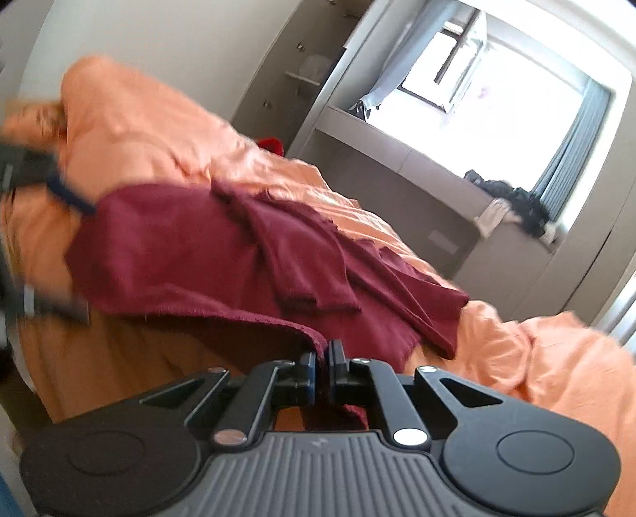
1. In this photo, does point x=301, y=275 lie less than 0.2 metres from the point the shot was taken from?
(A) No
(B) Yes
A
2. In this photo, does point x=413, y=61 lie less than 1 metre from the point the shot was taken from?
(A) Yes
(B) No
B
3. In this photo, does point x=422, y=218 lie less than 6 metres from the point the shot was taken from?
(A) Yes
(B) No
A
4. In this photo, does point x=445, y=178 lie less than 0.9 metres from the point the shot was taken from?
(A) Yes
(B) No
B
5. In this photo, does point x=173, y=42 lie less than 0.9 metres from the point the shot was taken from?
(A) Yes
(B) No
B
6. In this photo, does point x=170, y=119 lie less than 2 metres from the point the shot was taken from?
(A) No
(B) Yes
B
